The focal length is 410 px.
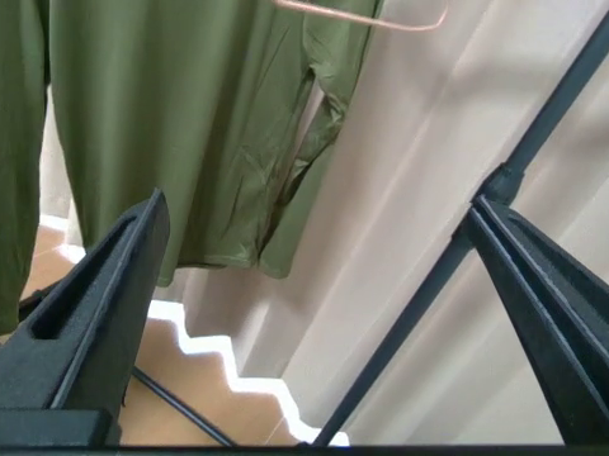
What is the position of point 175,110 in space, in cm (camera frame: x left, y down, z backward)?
(17.4, -15.9, -54.9)

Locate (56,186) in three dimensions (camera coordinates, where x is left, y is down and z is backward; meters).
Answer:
(0.650, -0.108, -1.048)

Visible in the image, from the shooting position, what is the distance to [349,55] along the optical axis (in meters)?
0.530

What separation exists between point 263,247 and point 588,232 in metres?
0.490

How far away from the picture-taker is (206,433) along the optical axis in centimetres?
84.8

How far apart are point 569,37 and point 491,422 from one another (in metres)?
0.698

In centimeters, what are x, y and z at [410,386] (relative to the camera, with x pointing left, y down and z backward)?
(-22.1, 33.3, -86.1)

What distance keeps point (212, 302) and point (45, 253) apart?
19.61 inches

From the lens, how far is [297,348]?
0.933 m

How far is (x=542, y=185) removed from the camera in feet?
1.960

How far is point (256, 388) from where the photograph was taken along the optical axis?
0.981 meters

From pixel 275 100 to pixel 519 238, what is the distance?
47.3cm

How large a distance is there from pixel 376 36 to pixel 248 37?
0.614 ft

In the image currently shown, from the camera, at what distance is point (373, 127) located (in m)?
0.647

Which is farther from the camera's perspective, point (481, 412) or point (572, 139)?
point (481, 412)

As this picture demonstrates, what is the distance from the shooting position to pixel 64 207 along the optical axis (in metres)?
1.108

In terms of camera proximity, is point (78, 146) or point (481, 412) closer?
point (78, 146)

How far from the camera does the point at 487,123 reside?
0.587m

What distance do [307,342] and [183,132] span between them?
550 mm

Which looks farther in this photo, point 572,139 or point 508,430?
point 508,430

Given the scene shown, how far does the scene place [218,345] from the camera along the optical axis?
1018 millimetres
